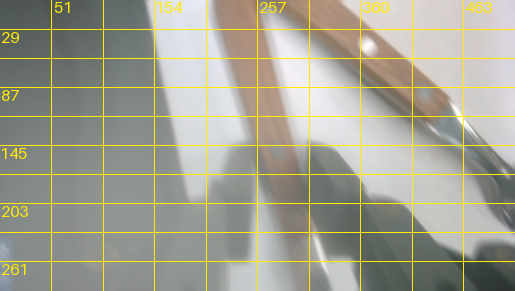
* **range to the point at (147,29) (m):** 0.11
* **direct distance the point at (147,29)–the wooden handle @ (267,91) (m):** 0.06
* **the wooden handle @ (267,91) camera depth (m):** 0.11
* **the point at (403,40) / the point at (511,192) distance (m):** 0.08
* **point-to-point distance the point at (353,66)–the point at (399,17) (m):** 0.03
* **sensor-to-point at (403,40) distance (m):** 0.11
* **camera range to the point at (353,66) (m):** 0.10
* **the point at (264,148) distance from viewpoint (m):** 0.10
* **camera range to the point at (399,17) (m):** 0.11
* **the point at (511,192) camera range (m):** 0.11
